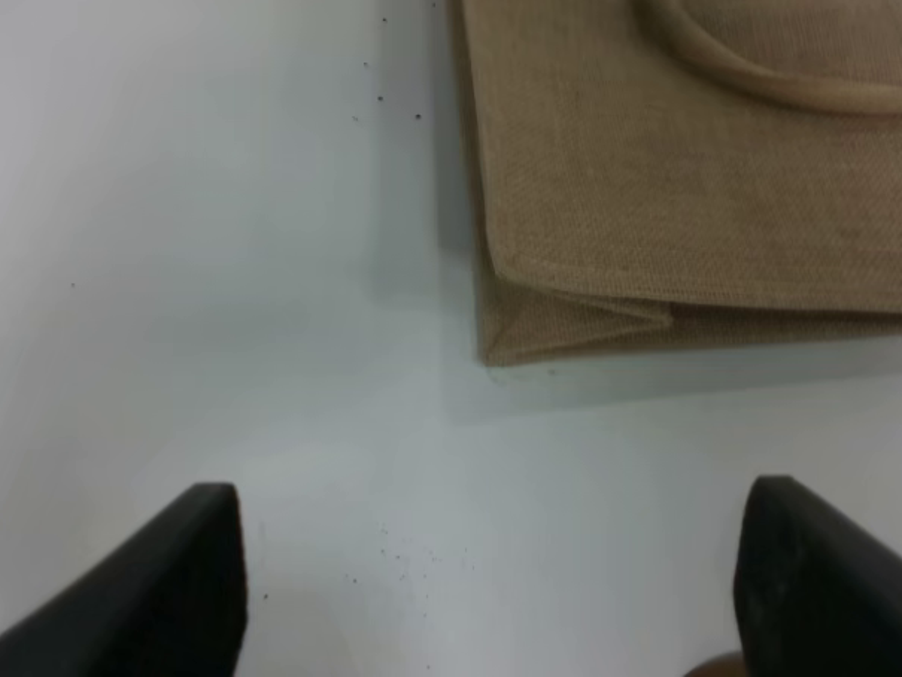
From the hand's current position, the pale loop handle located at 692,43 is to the right.
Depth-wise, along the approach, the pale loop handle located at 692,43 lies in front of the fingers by 35.2 centimeters.
